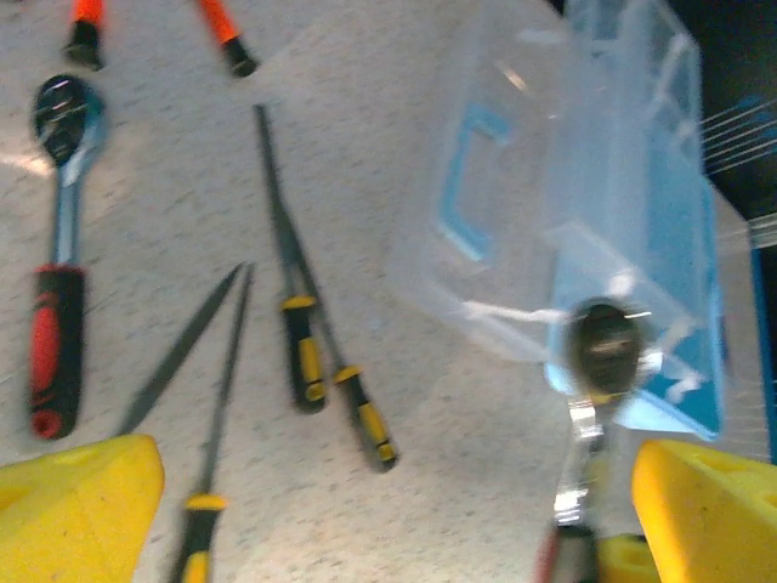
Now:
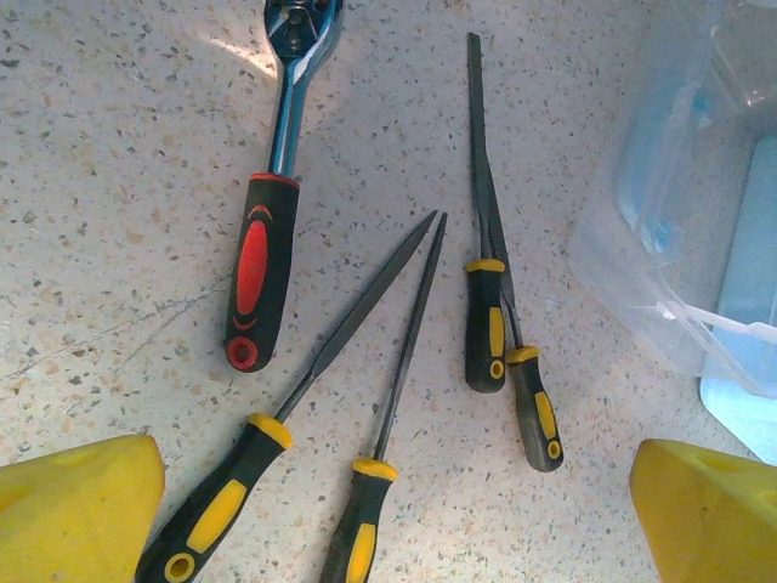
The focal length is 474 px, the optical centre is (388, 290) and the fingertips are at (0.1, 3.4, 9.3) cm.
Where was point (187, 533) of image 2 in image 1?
out of view
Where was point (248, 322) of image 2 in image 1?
[44, 396]
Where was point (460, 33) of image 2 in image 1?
[247, 105]
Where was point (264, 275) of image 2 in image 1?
[57, 352]
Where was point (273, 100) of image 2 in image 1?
[53, 198]
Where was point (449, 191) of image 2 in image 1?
[253, 243]
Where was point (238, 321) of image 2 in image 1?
[35, 397]
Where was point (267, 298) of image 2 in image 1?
[64, 372]
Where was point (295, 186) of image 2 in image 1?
[77, 271]
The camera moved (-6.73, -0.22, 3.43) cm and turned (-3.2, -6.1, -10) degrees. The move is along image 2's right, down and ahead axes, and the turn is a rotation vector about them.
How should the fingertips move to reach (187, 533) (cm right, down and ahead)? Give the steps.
Same point in image 1: out of view, so can't triangulate
Depth ≈ 14.2 cm
Right of the camera = (x − centre x) × depth / focal length = (187 − 388) × 14.2 / 474 = -6.0 cm
Down from the camera = (y − centre y) × depth / focal length = (533 − 290) × 14.2 / 474 = 7.3 cm
From the fingertips = (right, down, depth) − fingertips = (-6.0, 7.3, 14.2) − (0.1, 3.4, 9.3) = (-6.1, 3.9, 4.9) cm
If I closed now, would that point be between the fingertips? no
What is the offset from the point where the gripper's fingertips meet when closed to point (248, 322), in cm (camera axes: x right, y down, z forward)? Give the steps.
Same point in image 1: (44, 396)
Lens distortion: small
Without the rotation = (44, 396) rotated by (3.2, 6.1, 10) degrees = (108, 310)
Disparity in x = 108 − 248 = -140 px
Pixels from centre = 108 − 388 = -280 px
Depth = (focal length × move right − pixels from centre × move ahead) / disparity = (474 × (-6.73) − (-280) × 3.43) / (-140) = (-3190.02 − (-960.4)) / (-140) = -2229.62 / (-140) = 15.9 cm
Right of the camera = (x − centre x) × depth / focal length = (248 − 388) × 15.9 / 474 = -4.7 cm
Down from the camera = (y − centre y) × depth / focal length = (322 − 290) × 15.9 / 474 = 1.1 cm
From the fingertips = (right, down, depth) − fingertips = (-4.7, 1.1, 15.9) − (0.1, 3.4, 9.3) = (-4.8, -2.3, 6.6) cm
If I closed now, would that point be between the fingertips? no
